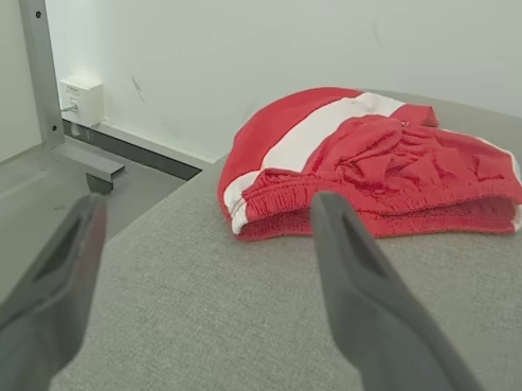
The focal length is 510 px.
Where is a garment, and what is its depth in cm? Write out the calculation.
Pixel: (372, 163)
Opposite edges: (224, 165), (514, 158)
Apparent span = √((514 − 224)² + (165 − 158)²) = 290 px
Real span ≈ 21.3 cm
Distance from the camera = focal length × real span / apparent span = 510 × 21.3 / 290 = 37.5 cm
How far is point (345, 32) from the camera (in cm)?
74.9
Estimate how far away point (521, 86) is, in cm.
64.9
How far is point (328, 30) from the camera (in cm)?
76.2
